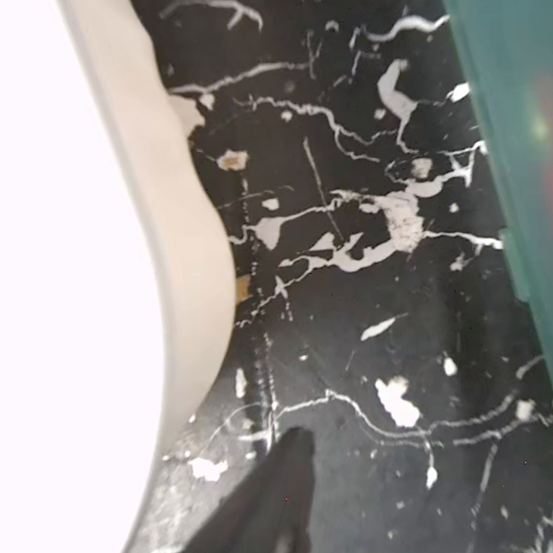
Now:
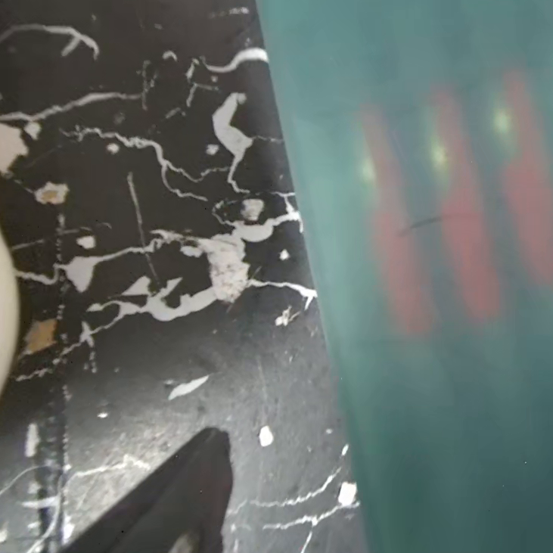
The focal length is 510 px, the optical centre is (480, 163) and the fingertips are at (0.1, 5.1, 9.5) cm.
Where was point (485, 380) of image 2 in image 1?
out of view
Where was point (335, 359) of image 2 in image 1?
[529, 291]
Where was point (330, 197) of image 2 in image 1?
[516, 151]
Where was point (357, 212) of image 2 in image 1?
[535, 164]
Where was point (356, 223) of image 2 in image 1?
[535, 173]
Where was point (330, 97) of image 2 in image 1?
[515, 62]
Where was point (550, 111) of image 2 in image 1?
out of view
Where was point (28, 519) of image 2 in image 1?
[245, 450]
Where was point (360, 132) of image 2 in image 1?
[533, 94]
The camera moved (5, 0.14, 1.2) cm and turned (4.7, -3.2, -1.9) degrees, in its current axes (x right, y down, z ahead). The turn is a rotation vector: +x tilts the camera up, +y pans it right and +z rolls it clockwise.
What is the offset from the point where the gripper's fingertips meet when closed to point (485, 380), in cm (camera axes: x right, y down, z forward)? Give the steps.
In image 1: out of view, so can't triangulate
Depth by eye ≈ 10.6 cm
Right of the camera ≈ 0.1 cm
Down from the camera ≈ 4.2 cm
From the fingertips = (right, down, depth) - fingertips = (0.1, 4.2, 10.6) - (0.1, 5.1, 9.5) = (0.0, -0.9, 1.1) cm
Between the fingers? maybe
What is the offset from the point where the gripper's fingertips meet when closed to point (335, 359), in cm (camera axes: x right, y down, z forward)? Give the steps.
In image 1: (529, 291)
Lens distortion: small
With the camera's turn undone = (529, 291) rotated by (-4.7, 3.2, 1.9) degrees = (554, 340)
Parallax in x = 554 - 335 = 219 px
Pixels from centre = 554 - 480 = 74 px
Depth = (focal length × move right - pixels from centre × move ahead) / parallax = (510 × 5 - 74 × 1.2) / 219 = (2550 - 88.8) / 219 = 2461.2 / 219 = 11.2 cm
Right of the camera ≈ -3.2 cm
Down from the camera ≈ 4.0 cm
From the fingertips = (right, down, depth) - fingertips = (-3.2, 4.0, 11.2) - (0.1, 5.1, 9.5) = (-3.3, -1.1, 1.7) cm
Between the fingers? no
